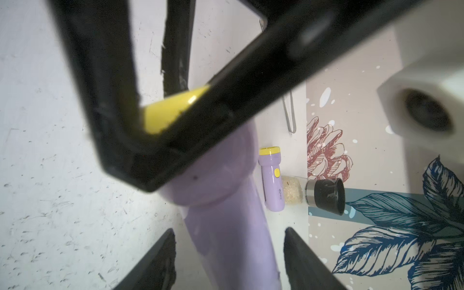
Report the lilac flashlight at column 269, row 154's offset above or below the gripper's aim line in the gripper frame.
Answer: The TCP, moving up or down in the gripper's own frame to center on the lilac flashlight at column 269, row 154, needs to go 6.9 cm down.
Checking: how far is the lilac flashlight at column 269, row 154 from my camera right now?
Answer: The estimated depth of the lilac flashlight from the camera is 31.2 cm.
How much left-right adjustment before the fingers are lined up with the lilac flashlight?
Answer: Centering the tool tip on the lilac flashlight calls for a sideways translation of 7.3 cm to the right.
